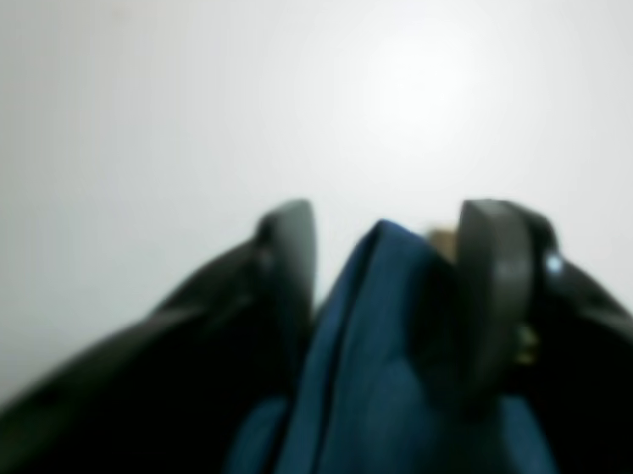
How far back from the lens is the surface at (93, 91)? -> 131 mm
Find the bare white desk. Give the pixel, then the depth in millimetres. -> (95, 117), 131 mm
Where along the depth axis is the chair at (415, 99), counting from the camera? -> I can't spot any chair.
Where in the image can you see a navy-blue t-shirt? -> (384, 387)
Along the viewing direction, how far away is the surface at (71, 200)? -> 131 mm
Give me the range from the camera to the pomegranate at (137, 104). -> There isn't a pomegranate in this view.
